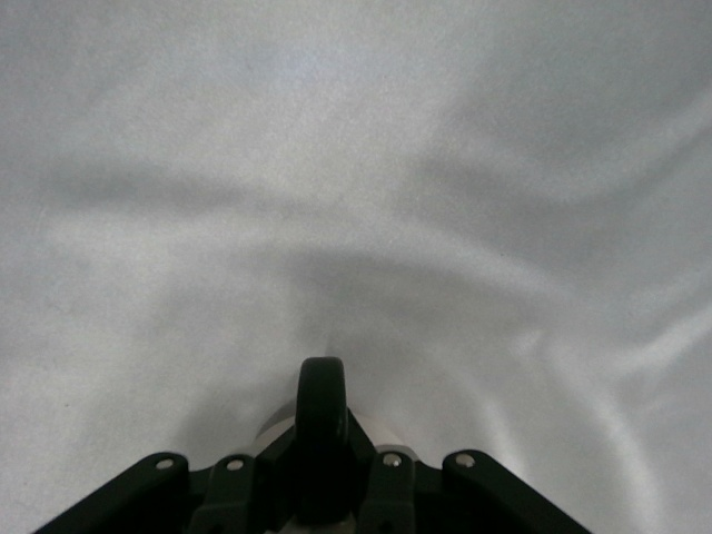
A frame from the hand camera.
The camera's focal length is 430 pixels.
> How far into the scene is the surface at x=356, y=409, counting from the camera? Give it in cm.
Maybe 19.7 cm.
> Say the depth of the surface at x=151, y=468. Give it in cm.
Somewhere near 10.3 cm.
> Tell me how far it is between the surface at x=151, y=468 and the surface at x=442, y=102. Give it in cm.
Somewhere around 15.8 cm.
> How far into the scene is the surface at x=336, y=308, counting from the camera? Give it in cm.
That's 18.8 cm.
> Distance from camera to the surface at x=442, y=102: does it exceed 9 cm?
Yes.
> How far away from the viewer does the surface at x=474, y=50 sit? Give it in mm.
The surface at x=474, y=50 sits about 169 mm away.
